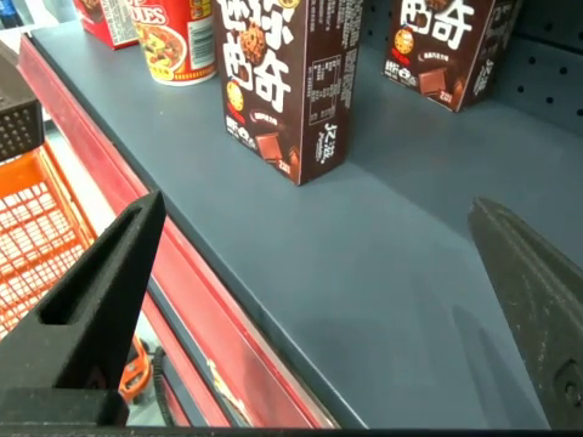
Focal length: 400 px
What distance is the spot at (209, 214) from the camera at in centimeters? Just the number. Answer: 26.8
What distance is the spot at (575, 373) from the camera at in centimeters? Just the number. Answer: 8.3
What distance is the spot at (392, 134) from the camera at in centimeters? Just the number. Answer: 33.4
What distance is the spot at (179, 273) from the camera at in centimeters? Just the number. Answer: 25.9
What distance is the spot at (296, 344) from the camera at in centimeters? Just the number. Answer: 20.4
